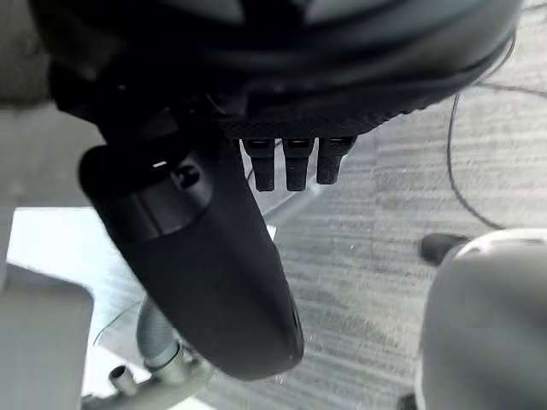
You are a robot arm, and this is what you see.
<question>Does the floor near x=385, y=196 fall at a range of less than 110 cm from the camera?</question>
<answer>yes</answer>
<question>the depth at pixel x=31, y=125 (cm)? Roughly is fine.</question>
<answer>Estimated at 8 cm.</answer>
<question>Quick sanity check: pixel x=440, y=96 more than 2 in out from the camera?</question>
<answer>yes</answer>
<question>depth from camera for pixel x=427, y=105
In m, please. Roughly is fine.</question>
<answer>Roughly 0.07 m.</answer>
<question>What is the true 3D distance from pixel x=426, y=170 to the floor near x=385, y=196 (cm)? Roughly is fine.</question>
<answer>About 10 cm, straight-line.</answer>
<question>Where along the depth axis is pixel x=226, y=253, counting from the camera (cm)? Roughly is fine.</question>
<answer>Its depth is about 5 cm.</answer>
